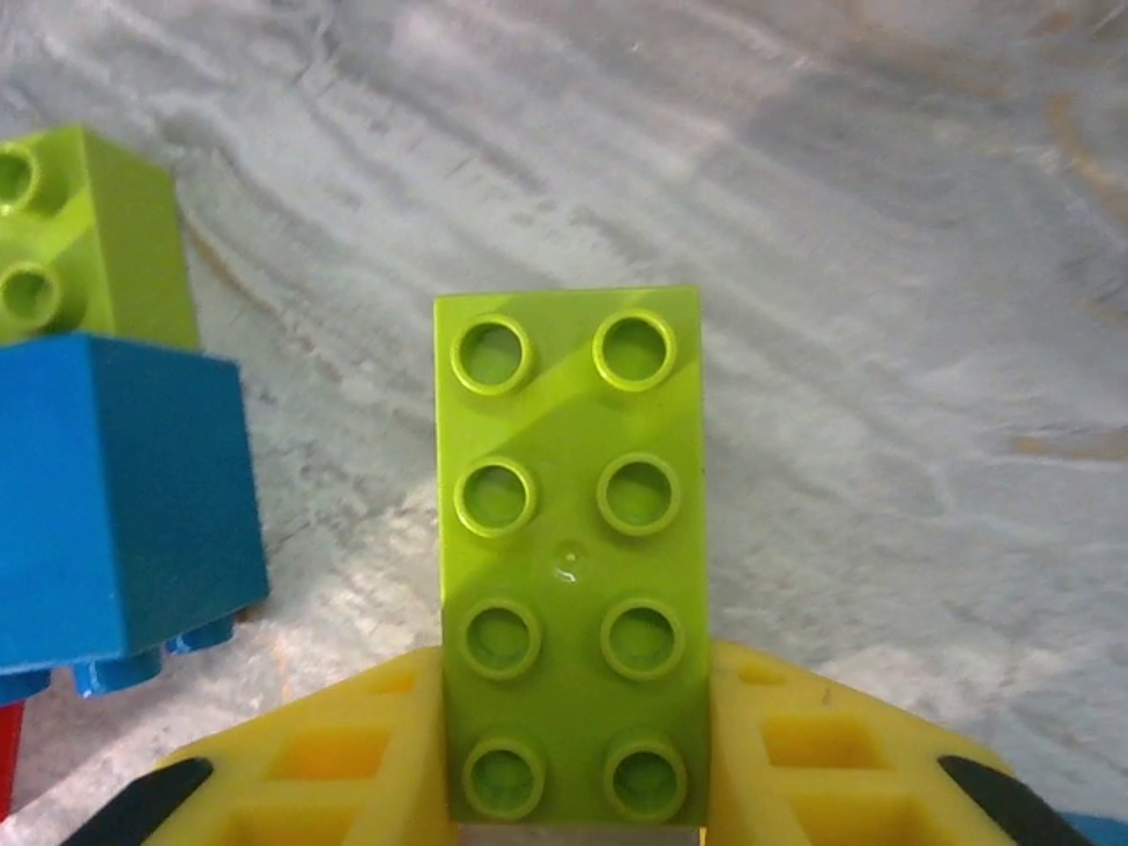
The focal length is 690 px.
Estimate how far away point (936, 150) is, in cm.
10.0
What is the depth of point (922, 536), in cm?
9.9
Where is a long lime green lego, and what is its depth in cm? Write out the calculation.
Position in the image: (566, 388)
Endpoints: (440, 563), (705, 556)
Apparent span = sqrt((705 - 440)^2 + (563 - 556)^2) = 265 px
Physical span ≈ 3.1 cm
Distance from the camera = focal length * physical span / apparent span = 690 * 3.1 / 265 = 8.1 cm
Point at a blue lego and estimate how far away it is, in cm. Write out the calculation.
Position in the image: (131, 536)
Endpoints: (133, 342), (133, 684)
Apparent span = 684 - 342 = 342 px
Physical span ≈ 4.3 cm
Distance from the camera = focal length * physical span / apparent span = 690 * 4.3 / 342 = 8.7 cm
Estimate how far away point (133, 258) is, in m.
0.099
